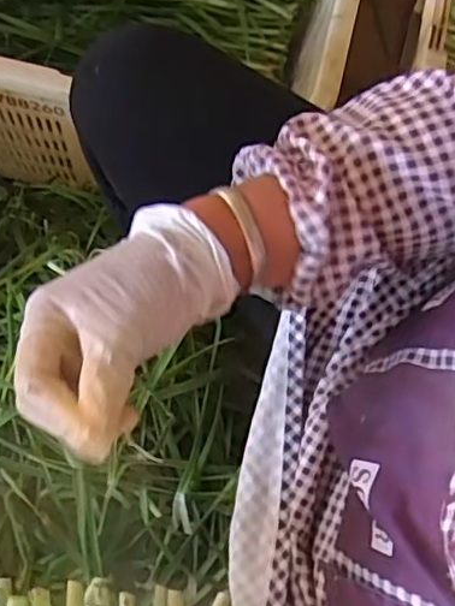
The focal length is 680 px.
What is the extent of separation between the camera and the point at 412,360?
1.308ft

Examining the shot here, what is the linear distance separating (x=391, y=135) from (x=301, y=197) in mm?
65

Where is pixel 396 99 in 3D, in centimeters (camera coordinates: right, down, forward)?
(9.6, -11.8, 40.5)

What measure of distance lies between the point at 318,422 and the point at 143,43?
30.0 centimetres

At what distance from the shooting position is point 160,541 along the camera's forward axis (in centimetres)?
58.7

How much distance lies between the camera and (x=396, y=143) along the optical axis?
1.244ft

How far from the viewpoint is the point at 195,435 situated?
2.011 ft

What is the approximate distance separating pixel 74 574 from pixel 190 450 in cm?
14.8

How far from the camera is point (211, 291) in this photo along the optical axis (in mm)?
363

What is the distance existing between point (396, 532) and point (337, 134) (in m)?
0.22

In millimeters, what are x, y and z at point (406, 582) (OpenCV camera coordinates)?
(88, 140, 353)

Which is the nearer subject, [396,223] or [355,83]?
[396,223]

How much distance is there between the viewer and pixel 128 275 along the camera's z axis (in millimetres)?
338

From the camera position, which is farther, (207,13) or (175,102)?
(207,13)

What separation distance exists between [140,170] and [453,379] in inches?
11.69

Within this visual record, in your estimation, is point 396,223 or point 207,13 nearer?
point 396,223

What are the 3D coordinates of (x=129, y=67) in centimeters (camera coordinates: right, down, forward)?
(-7.4, -17.4, 49.6)

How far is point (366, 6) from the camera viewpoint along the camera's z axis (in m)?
1.03

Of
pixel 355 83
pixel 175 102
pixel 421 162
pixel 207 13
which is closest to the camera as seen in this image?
pixel 421 162

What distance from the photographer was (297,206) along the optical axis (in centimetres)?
35.8

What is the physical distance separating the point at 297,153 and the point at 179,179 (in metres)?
0.18

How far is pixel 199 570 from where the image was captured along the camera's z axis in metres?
0.61

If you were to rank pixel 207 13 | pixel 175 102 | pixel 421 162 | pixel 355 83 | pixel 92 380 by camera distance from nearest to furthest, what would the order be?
pixel 92 380
pixel 421 162
pixel 175 102
pixel 207 13
pixel 355 83
